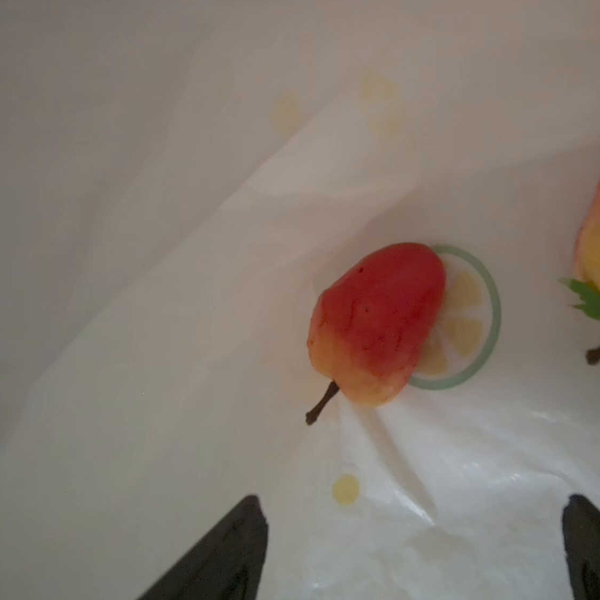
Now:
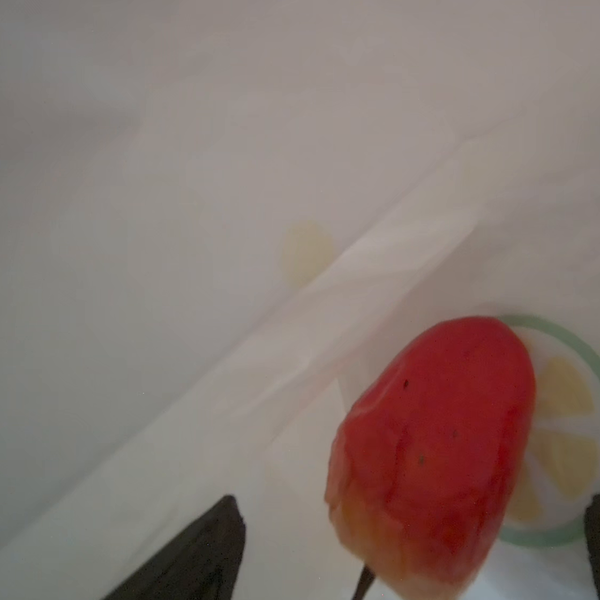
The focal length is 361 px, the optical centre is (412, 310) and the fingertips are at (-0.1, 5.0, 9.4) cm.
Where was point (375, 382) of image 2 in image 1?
[343, 274]
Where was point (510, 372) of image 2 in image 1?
[428, 269]
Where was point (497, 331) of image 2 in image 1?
[423, 250]
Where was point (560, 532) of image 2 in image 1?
[458, 378]
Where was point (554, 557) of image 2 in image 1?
[454, 393]
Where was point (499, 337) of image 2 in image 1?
[424, 253]
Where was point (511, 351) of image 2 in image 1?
[430, 260]
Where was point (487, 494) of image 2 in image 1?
[404, 328]
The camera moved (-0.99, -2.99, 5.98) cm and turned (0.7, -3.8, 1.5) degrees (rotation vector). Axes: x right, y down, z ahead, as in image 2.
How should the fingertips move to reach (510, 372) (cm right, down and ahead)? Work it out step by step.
Same point in image 1: (428, 269)
Lens distortion: small, but non-square pixels can throw off triangulation
Depth ≈ 10.6 cm
Right of the camera = (x - centre x) · depth / focal length = (510 - 412) · 10.6 / 361 = 2.9 cm
Down from the camera = (y - centre y) · depth / focal length = (372 - 310) · 10.6 / 361 = 1.8 cm
From the fingertips = (right, down, depth) - fingertips = (2.9, 1.8, 10.6) - (-0.1, 5.0, 9.4) = (3.0, -3.2, 1.2) cm
Between the fingers? no
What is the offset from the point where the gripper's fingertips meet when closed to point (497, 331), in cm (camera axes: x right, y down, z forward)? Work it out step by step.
Same point in image 1: (423, 250)
Lens distortion: small, but non-square pixels can throw off triangulation
Depth ≈ 11.5 cm
Right of the camera = (x - centre x) · depth / focal length = (497 - 412) · 11.5 / 361 = 2.7 cm
Down from the camera = (y - centre y) · depth / focal length = (331 - 310) · 11.5 / 361 = 0.7 cm
From the fingertips = (right, down, depth) - fingertips = (2.7, 0.7, 11.5) - (-0.1, 5.0, 9.4) = (2.8, -4.3, 2.1) cm
Between the fingers? no
